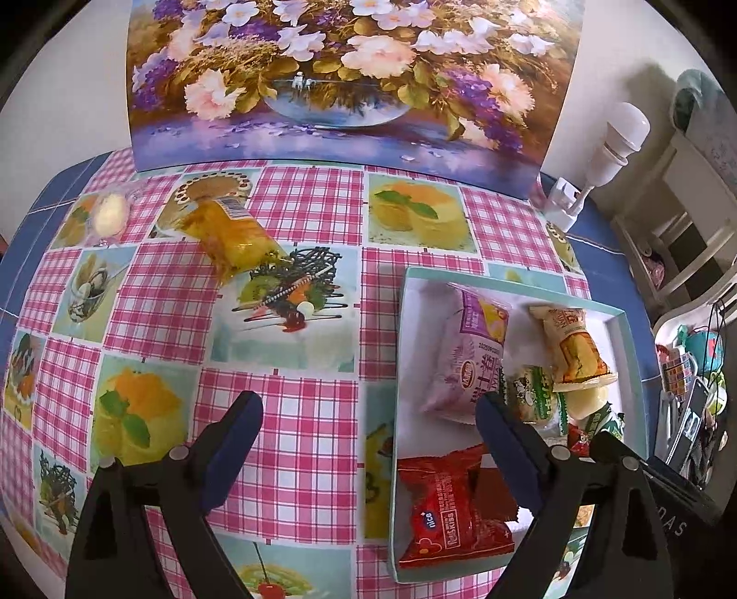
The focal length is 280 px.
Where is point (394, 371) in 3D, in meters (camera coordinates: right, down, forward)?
(0.020, 0.041, 0.211)

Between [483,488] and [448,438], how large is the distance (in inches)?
2.12

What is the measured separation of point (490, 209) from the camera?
0.315 metres

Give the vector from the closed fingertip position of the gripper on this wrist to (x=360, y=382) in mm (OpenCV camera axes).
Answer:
(-5, 14, 74)

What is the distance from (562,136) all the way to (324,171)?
0.416m

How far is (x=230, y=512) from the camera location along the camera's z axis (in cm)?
14.7

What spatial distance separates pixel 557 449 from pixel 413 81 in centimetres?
34.8

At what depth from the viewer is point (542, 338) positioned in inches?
9.35

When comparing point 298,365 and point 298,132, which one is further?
point 298,132

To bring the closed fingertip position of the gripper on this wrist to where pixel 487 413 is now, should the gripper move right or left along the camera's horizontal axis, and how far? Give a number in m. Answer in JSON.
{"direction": "right", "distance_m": 0.047}

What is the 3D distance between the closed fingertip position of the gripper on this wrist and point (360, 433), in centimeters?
7.5

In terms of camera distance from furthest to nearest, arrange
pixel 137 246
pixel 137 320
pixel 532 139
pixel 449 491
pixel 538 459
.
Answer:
pixel 532 139
pixel 137 246
pixel 137 320
pixel 449 491
pixel 538 459

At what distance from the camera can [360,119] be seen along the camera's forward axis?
272 millimetres

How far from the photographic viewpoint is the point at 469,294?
0.661ft

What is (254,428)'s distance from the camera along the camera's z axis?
0.317ft

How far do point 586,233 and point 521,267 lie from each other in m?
0.210

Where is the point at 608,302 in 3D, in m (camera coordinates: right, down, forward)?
(0.332, -0.019, 0.283)

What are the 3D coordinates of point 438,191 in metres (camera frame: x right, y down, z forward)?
(0.087, -0.153, 0.314)

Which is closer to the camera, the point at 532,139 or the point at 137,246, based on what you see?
the point at 137,246

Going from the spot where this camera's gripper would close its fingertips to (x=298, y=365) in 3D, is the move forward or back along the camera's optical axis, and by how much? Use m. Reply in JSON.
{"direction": "forward", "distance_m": 0.073}

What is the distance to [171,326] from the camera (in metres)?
0.200

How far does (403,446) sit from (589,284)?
31.8 cm

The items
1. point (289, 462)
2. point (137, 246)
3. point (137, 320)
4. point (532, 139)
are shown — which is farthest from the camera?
point (532, 139)

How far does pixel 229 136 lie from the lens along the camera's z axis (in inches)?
10.79

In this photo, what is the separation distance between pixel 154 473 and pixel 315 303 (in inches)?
7.21

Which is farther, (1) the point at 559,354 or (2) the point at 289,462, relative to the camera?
(1) the point at 559,354

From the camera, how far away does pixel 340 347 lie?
21.4cm
